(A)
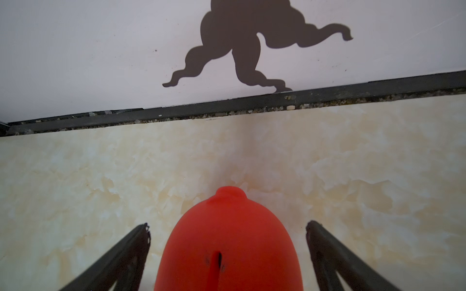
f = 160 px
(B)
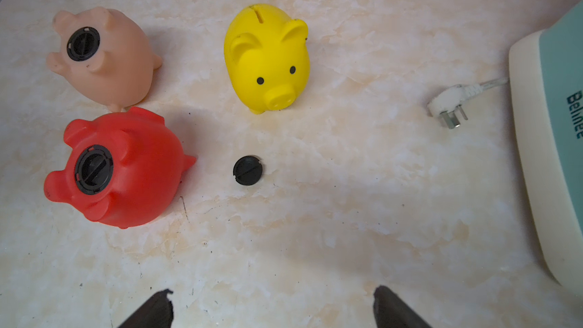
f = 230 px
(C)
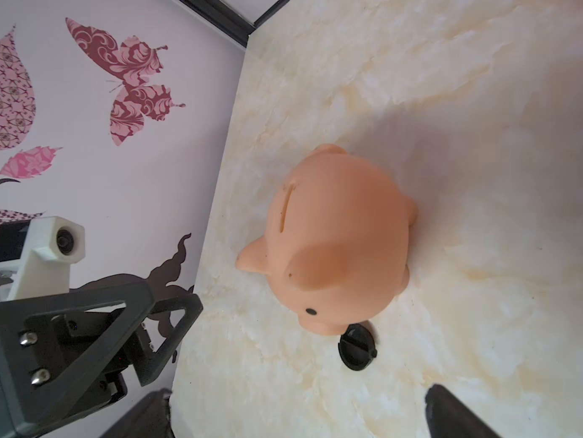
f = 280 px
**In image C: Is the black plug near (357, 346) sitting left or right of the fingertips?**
Right.

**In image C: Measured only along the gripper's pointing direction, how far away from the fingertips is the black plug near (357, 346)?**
11.5 centimetres.

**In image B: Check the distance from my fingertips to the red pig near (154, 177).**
18.0 centimetres.

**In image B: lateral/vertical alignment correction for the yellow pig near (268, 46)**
0.5 centimetres to the left, then 9.1 centimetres up.

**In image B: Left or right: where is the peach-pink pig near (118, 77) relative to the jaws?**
Left.

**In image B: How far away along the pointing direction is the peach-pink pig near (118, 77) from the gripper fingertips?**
24.0 centimetres.

